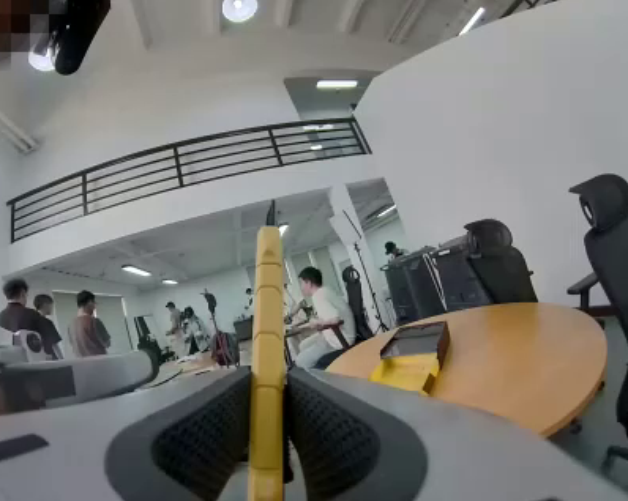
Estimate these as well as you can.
Q: Tell which is farther away: the point at [177, 208] or the point at [343, 128].
A: The point at [343, 128].
Q: For the point at [123, 73] and the point at [441, 93], how much farther from the camera is the first?
A: 0.58 m.
Q: From where this photo was taken, how far away is the point at [82, 204]?
A: 2.59 m.
